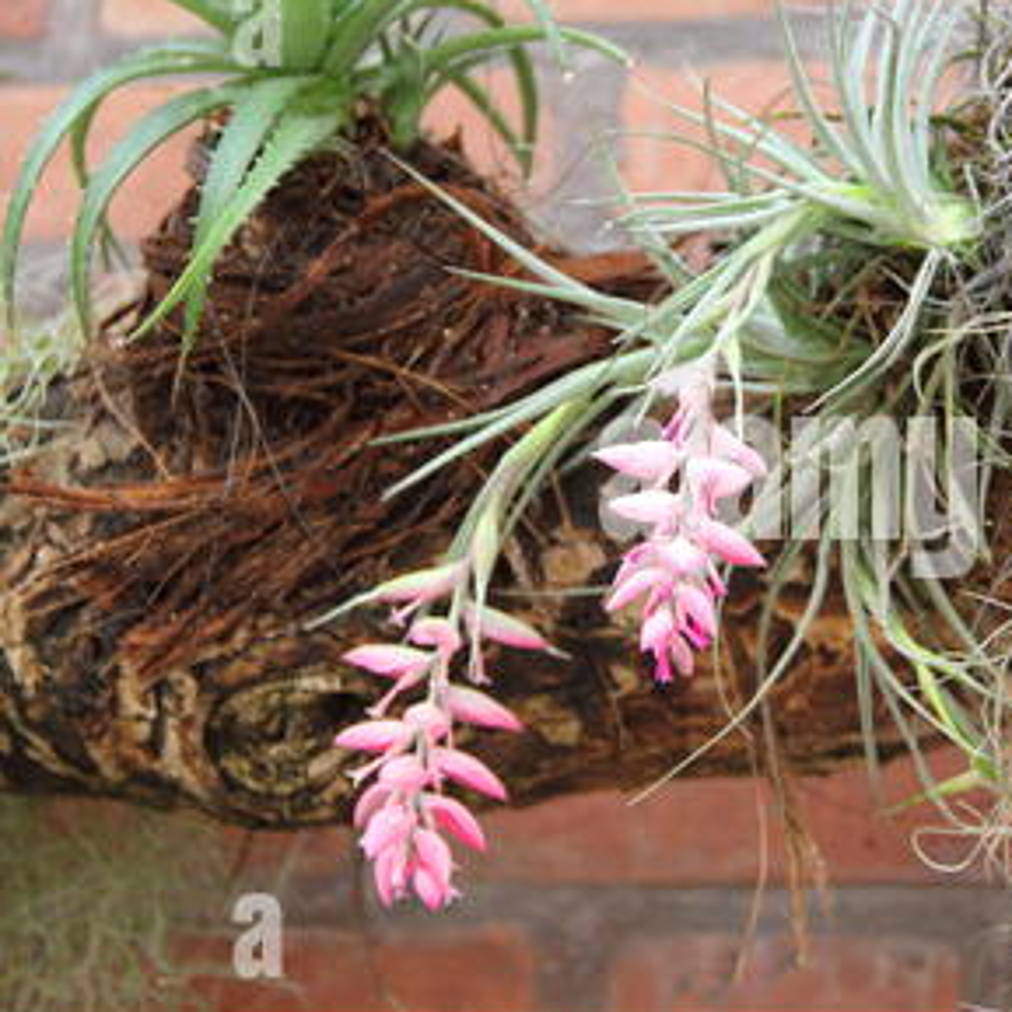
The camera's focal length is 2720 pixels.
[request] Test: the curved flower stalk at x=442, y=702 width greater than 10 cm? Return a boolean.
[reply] false
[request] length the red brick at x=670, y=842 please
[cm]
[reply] It comes to about 24.7 cm.
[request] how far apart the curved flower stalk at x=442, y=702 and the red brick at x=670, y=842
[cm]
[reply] Roughly 34.0 cm in a straight line.
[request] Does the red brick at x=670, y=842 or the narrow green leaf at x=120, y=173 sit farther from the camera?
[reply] That would be the red brick.
